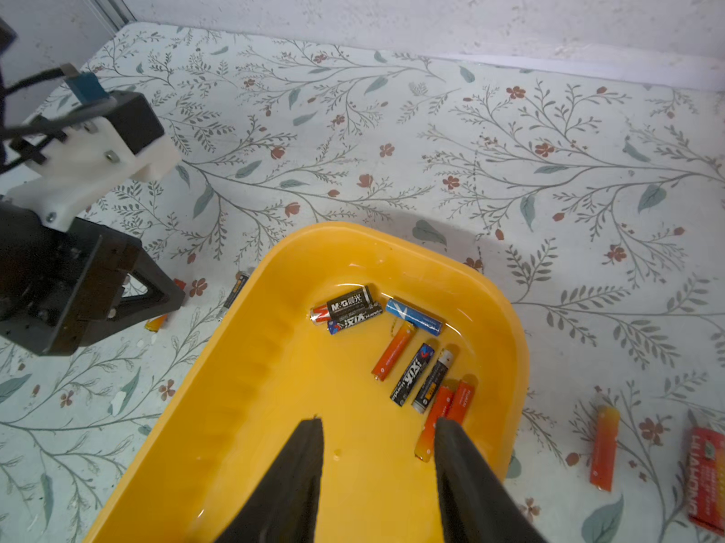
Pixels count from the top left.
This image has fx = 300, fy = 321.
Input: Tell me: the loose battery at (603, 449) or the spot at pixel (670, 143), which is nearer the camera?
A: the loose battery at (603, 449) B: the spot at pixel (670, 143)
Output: A
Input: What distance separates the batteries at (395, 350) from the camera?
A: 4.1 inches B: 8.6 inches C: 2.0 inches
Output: B
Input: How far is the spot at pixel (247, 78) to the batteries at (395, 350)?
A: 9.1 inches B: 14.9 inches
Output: B
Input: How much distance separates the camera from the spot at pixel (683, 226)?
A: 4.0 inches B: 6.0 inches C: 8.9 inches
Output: C
